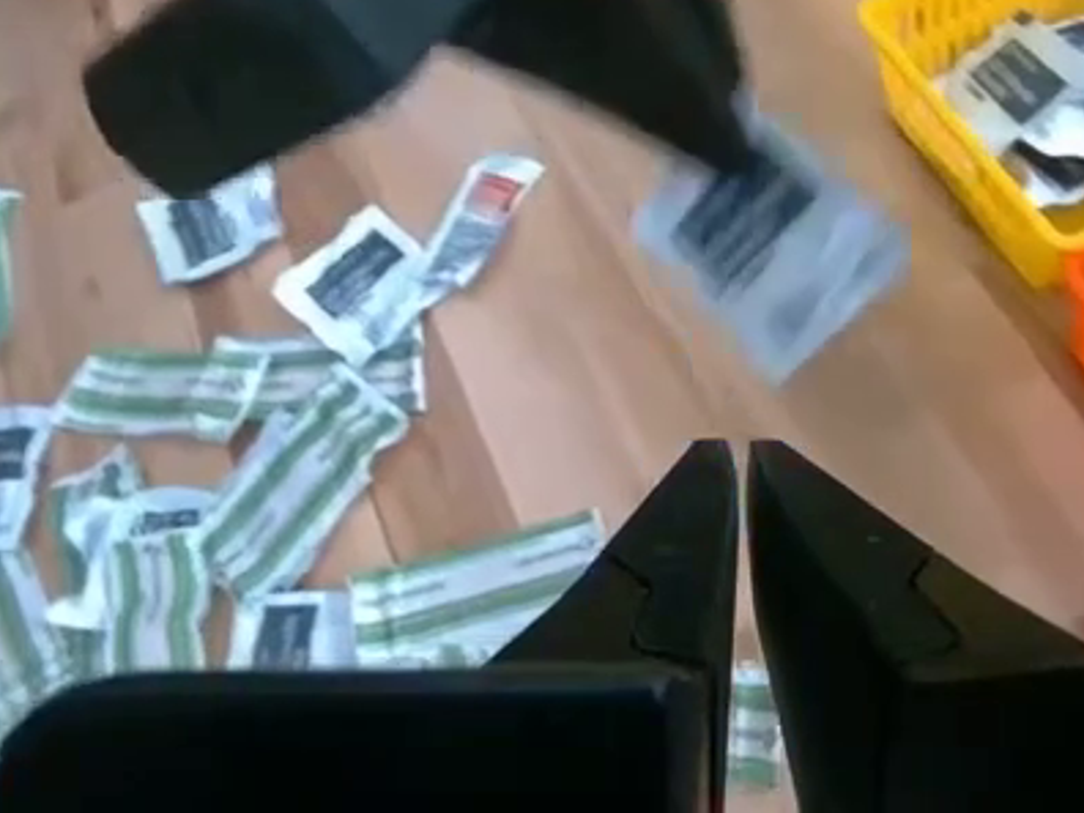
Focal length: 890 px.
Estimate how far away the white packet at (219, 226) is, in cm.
38.0
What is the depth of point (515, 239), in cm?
34.5
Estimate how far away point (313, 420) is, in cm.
32.0
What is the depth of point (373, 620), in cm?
28.7
